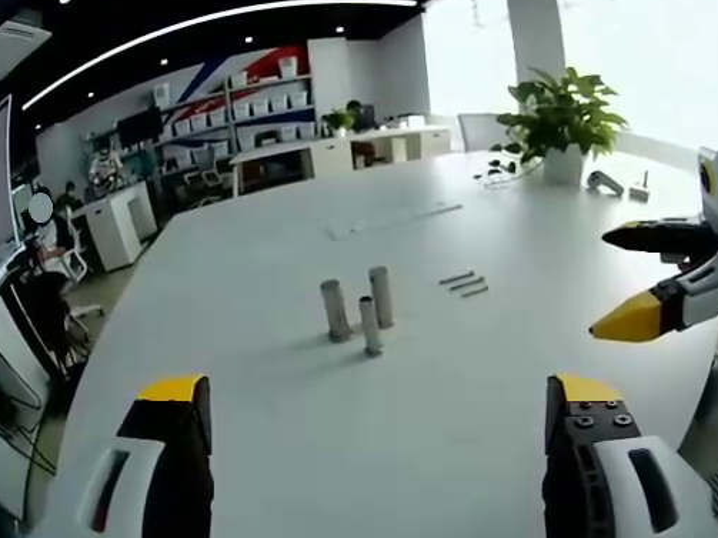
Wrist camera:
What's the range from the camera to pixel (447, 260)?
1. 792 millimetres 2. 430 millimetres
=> 2.
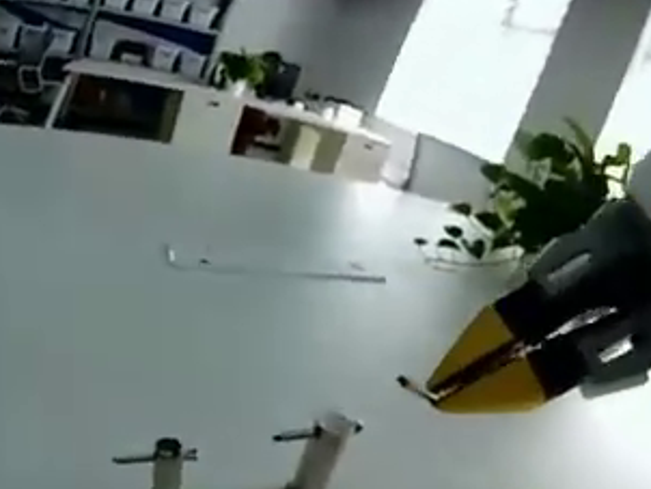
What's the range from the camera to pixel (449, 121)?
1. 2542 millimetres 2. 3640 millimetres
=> 2.
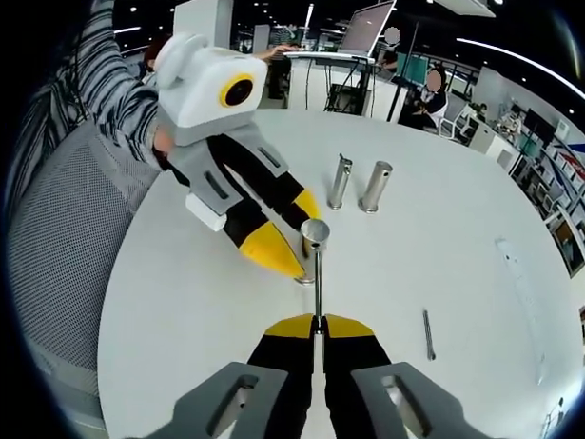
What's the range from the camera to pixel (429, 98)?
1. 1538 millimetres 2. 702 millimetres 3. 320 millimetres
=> 1.
